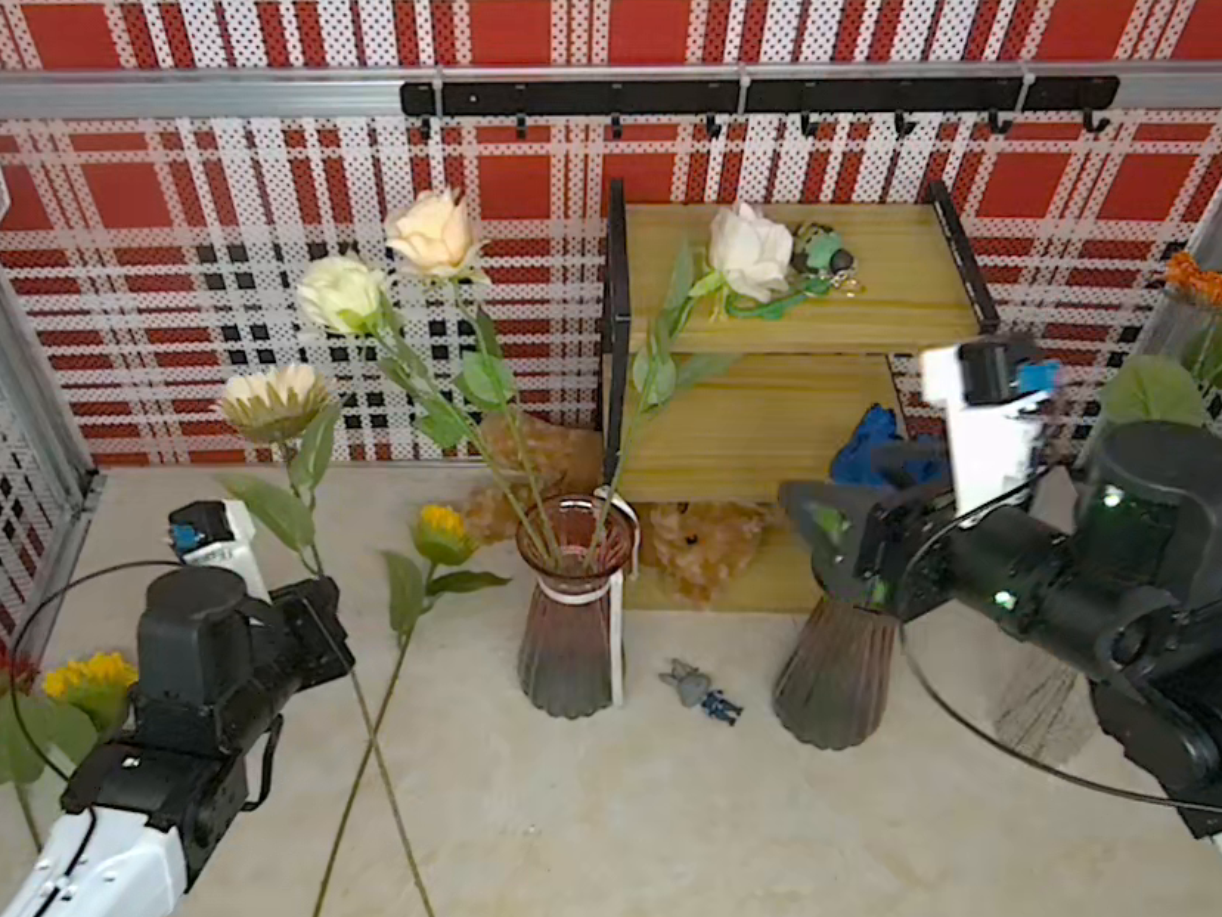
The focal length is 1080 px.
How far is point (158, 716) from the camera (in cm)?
61.8
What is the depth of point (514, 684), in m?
1.047
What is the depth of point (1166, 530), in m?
0.451
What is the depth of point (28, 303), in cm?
110.9
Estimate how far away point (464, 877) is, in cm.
93.8
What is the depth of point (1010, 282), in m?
1.103
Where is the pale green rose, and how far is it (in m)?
(341, 293), 0.800 m
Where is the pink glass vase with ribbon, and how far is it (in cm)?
(577, 548), 93.9 cm
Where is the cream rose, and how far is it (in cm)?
(437, 231), 78.3 cm
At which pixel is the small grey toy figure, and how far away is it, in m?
(692, 681), 1.028 m
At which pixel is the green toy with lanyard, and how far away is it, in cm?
(821, 260), 90.2 cm
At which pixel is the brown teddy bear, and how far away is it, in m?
(687, 544), 1.062 m
